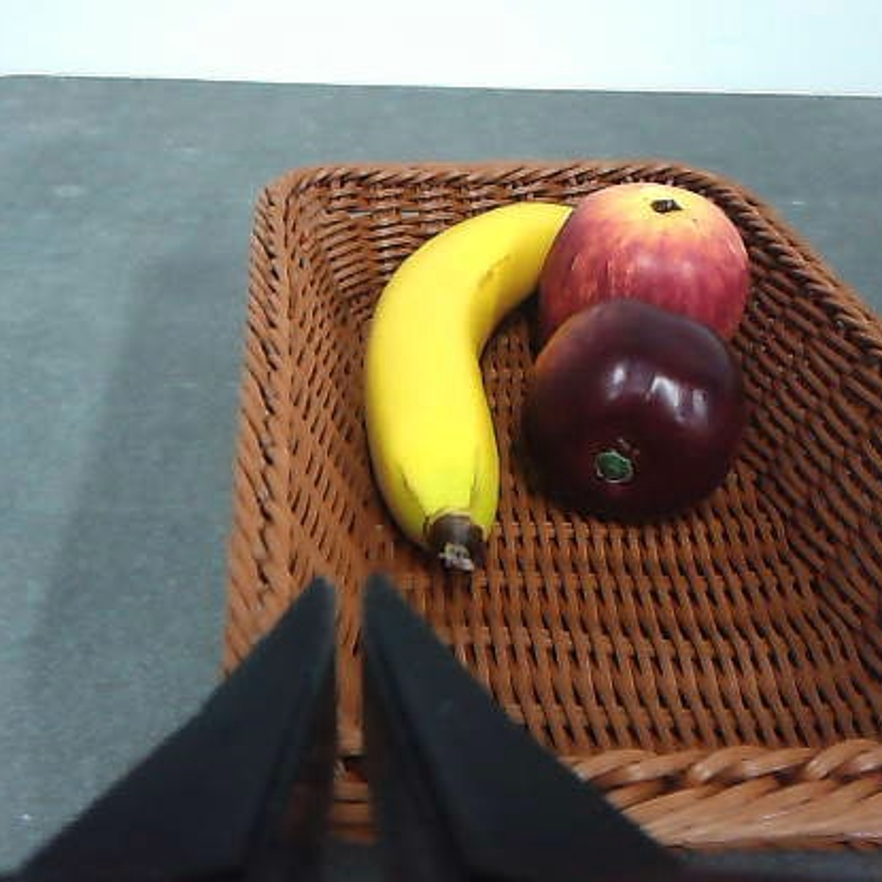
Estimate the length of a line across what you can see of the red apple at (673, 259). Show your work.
Real size ≈ 6.7 cm
Opposite edges: (547, 258), (749, 261)
Apparent size = √((749 - 547)² + (261 - 258)²) = 202 px
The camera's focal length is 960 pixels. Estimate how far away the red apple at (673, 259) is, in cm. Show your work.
Distance from the camera = focal length · real size / apparent size = 960 · 6.7 / 202 = 31.8 cm
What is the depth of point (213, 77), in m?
0.702
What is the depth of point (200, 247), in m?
0.470
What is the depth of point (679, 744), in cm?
23.1
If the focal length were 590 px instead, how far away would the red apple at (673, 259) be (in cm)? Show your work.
Distance from the camera = focal length · real size / apparent size = 590 · 6.7 / 202 = 19.6 cm
